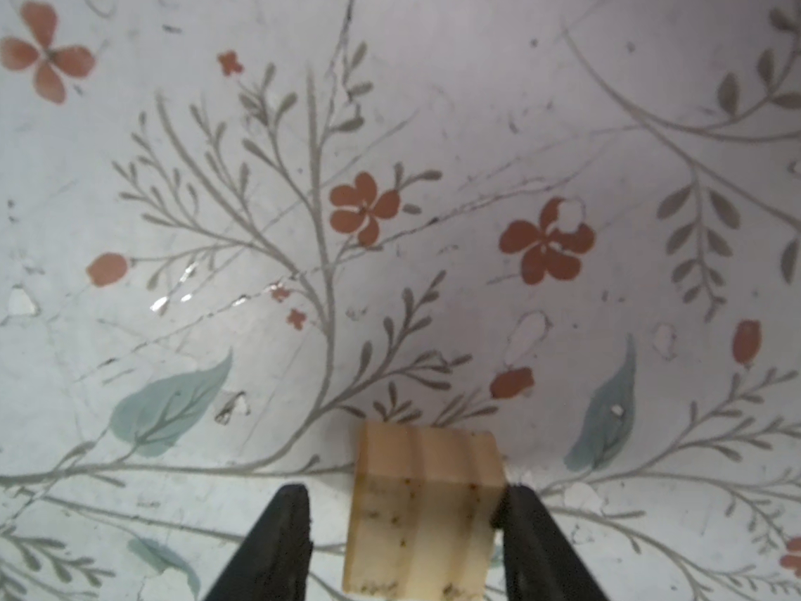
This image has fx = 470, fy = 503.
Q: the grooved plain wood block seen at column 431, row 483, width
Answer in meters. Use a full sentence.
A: The span of the grooved plain wood block seen at column 431, row 483 from edge to edge is 0.027 meters.
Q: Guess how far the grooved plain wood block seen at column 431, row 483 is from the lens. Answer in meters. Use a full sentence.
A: The grooved plain wood block seen at column 431, row 483 sits 0.090 meters from the camera.
